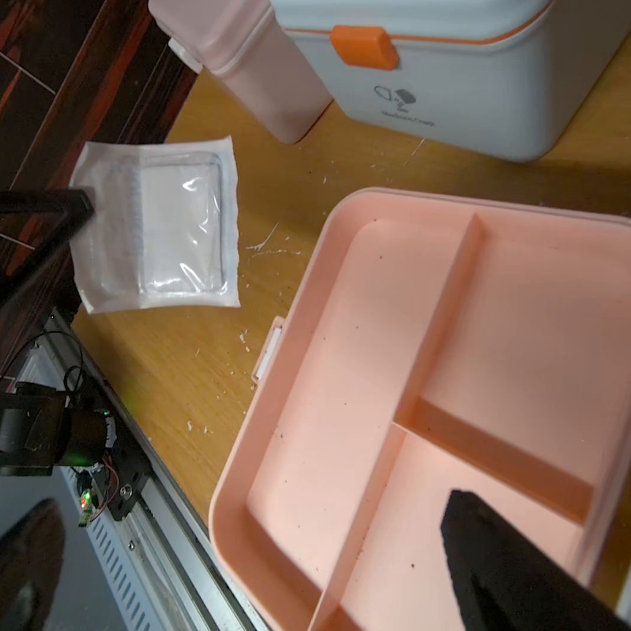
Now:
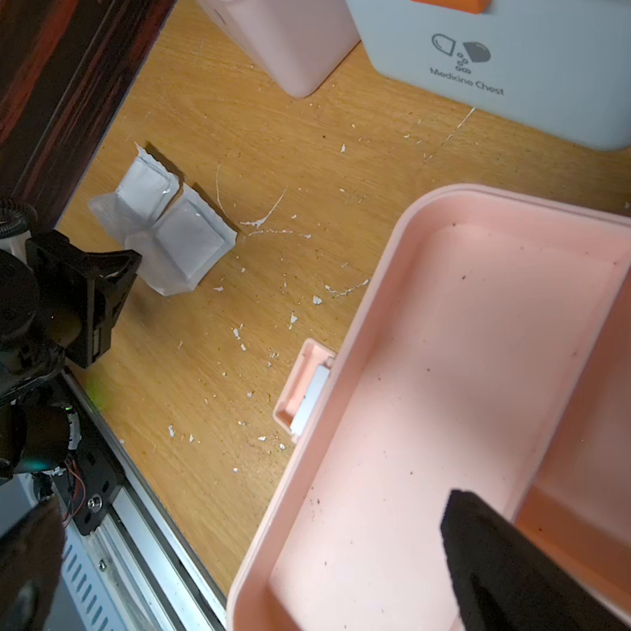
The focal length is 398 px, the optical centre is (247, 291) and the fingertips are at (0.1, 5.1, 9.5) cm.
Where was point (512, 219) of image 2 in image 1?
[403, 210]
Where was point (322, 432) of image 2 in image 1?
[279, 377]
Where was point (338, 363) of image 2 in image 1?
[287, 322]
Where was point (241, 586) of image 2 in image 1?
[216, 502]
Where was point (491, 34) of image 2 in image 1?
[409, 83]
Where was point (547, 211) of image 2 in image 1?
[421, 199]
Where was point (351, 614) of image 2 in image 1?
[303, 516]
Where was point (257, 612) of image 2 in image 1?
[235, 527]
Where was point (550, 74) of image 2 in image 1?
[459, 108]
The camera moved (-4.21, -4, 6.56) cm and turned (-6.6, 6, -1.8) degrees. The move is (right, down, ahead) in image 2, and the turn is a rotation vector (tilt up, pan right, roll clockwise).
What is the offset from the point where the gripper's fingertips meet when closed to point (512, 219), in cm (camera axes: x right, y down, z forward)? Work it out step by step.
In image 1: (403, 210)
Lens distortion: small
With the camera's turn undone = (403, 210) rotated by (6.6, -6, 1.8) degrees = (364, 169)
Parallax in x = 364 - 512 = -148 px
Pixels from centre = 364 - 247 = 117 px
Depth = (focal length * move right - pixels from centre * move ahead) / parallax = (398 * (-4.21) - 117 * 6.56) / (-148) = (-1675.58 - 767.52) / (-148) = -2443.1 / (-148) = 16.5 cm
Right of the camera ≈ 11.0 cm
Down from the camera ≈ -2.8 cm
Offset = (right, down, depth) - fingertips = (11.0, -2.8, 16.5) - (0.1, 5.1, 9.5) = (10.9, -7.9, 7.0) cm
Would the fingertips close on that exact spot? no
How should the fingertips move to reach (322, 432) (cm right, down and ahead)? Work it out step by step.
In image 1: (279, 377)
Lens distortion: small
With the camera's turn undone = (279, 377) rotated by (6.6, -6, 1.8) degrees = (235, 330)
Parallax in y = 330 - 432 = -102 px
Pixels from centre = 330 - 291 = 39 px
Depth = (focal length * move down - pixels from centre * move ahead) / parallax = (398 * (-4) - 39 * 6.56) / (-102) = (-1592 - 255.84) / (-102) = -1847.84 / (-102) = 18.1 cm
Right of the camera ≈ 3.4 cm
Down from the camera ≈ 6.0 cm
Offset = (right, down, depth) - fingertips = (3.4, 6.0, 18.1) - (0.1, 5.1, 9.5) = (3.3, 0.9, 8.6) cm
Would the fingertips close on that exact spot? no
